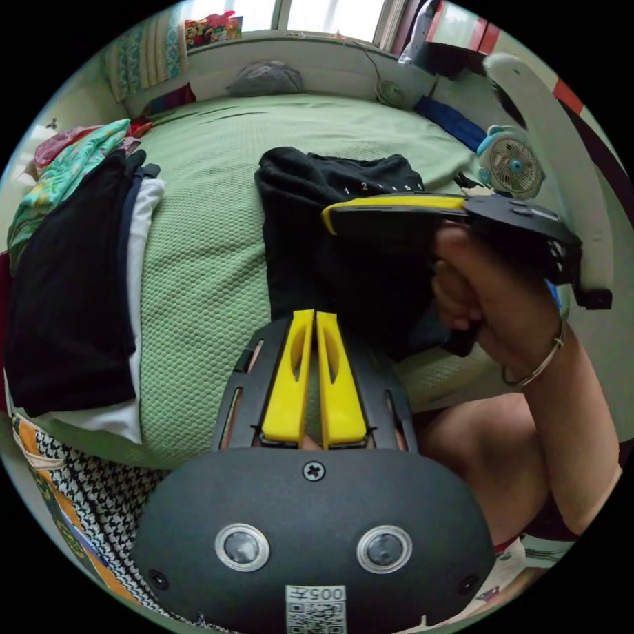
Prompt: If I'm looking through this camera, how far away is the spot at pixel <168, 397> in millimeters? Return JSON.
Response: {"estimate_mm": 162}

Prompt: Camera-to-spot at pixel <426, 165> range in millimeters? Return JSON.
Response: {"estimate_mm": 369}

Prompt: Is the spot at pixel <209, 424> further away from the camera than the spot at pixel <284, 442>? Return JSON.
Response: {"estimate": true}

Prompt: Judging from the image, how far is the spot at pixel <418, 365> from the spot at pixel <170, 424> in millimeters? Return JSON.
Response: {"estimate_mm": 294}

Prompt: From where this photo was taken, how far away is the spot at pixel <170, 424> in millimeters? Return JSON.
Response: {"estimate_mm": 156}

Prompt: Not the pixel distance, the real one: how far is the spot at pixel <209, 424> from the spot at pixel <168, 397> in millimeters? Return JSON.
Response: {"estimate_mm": 55}

